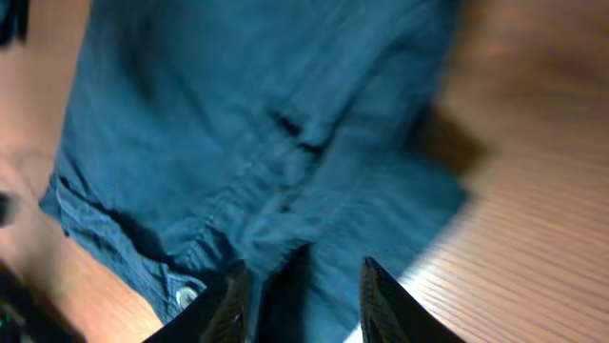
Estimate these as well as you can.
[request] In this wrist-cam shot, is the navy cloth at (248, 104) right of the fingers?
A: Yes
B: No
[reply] B
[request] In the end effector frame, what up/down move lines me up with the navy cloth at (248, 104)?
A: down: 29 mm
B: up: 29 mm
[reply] B
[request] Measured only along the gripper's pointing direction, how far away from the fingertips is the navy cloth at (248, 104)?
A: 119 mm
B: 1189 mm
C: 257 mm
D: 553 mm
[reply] A
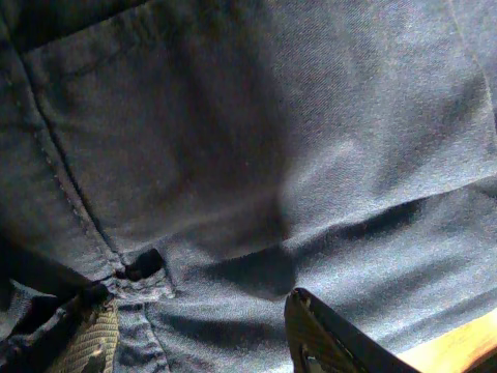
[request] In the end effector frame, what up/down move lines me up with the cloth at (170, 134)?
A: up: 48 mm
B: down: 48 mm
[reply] A
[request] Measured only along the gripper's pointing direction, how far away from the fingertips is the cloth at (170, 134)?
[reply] 7 mm
